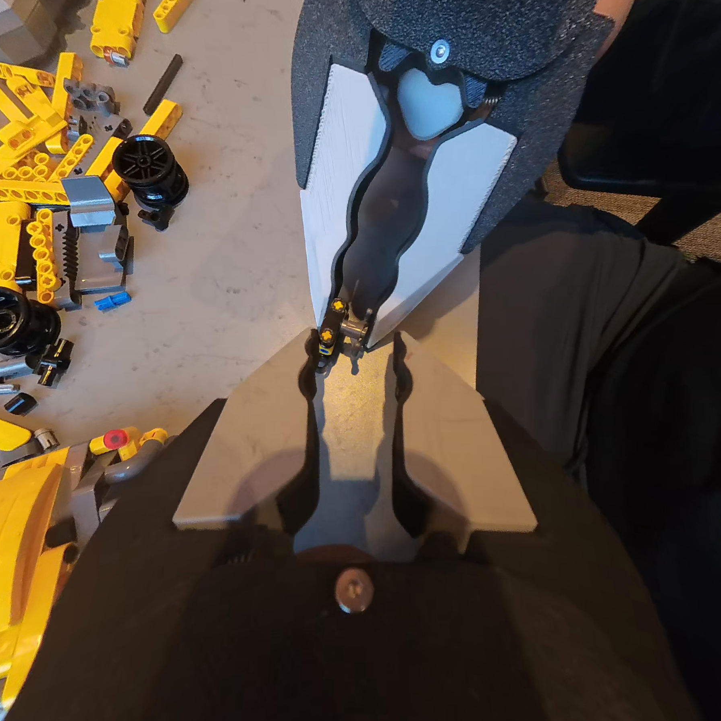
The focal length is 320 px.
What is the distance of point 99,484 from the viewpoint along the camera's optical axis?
0.12 metres

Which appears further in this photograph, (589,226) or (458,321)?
(589,226)

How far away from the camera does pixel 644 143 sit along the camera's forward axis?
0.829 feet

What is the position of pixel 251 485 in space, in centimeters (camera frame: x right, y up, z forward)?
(-2.3, -2.7, 6.9)

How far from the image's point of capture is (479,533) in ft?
0.20

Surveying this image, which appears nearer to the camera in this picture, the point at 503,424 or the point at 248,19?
the point at 503,424

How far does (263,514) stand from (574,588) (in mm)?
56

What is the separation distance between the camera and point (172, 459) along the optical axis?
75 millimetres

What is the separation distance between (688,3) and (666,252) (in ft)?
0.64

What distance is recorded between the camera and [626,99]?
0.21m

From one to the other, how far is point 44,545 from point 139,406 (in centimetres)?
6.6

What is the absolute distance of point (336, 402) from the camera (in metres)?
0.17

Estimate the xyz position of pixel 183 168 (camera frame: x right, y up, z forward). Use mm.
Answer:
(-105, 114, 194)

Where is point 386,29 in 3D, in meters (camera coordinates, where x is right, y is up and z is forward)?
(0.008, 0.103, 0.102)

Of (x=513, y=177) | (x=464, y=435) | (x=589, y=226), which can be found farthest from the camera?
(x=589, y=226)

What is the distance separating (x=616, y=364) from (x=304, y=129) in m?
0.25

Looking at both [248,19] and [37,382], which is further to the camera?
[248,19]

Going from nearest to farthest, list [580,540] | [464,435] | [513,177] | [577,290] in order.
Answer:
[580,540]
[464,435]
[513,177]
[577,290]

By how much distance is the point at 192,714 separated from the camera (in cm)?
3.8

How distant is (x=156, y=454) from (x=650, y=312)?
13.68 inches

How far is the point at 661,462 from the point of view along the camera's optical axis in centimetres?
18.6

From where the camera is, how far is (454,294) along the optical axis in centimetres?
18.4

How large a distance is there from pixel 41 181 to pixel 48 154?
26mm
